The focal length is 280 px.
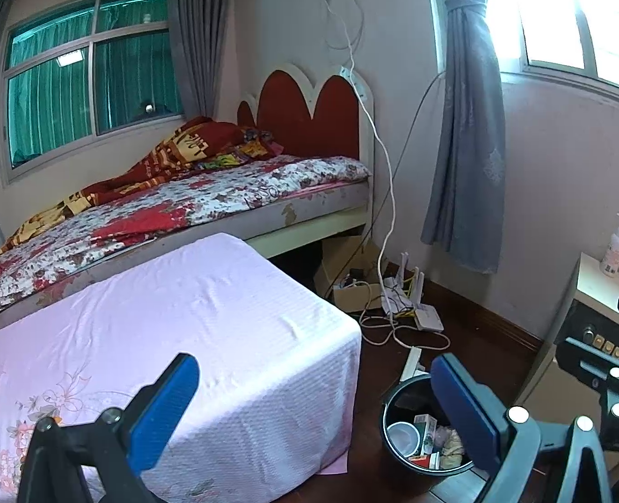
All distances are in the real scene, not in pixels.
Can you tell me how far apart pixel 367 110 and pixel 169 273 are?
1.00m

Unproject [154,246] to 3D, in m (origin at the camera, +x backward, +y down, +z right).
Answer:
(-0.720, -0.023, -0.448)

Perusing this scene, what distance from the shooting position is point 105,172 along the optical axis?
5.232 feet

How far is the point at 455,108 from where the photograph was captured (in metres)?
0.69

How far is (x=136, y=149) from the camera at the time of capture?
171.2cm

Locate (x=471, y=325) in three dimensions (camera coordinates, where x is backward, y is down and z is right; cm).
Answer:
(-96.5, 28.7, 65.9)

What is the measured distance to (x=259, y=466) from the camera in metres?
0.36

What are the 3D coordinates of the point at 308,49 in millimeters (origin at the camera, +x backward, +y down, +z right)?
(-1260, -1139, -7)

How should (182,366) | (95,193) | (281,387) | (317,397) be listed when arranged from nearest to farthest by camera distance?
(182,366)
(281,387)
(317,397)
(95,193)

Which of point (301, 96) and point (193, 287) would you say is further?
point (301, 96)

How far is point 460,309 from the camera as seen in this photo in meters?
1.01

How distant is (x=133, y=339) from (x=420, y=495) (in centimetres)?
71.8

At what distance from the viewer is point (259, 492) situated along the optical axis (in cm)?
38.5

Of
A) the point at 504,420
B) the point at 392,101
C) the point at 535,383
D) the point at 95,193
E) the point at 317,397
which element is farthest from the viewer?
the point at 95,193

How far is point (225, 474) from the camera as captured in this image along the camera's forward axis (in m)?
0.32

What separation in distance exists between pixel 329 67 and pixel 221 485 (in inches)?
62.83

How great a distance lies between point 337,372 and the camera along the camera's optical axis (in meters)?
0.40

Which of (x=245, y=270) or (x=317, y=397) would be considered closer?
(x=317, y=397)

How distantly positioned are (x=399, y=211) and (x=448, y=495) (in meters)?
1.07

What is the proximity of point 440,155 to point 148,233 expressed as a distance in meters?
0.92

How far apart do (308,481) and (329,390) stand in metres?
0.35

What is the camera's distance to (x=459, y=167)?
2.399ft

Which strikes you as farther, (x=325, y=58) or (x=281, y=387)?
(x=325, y=58)
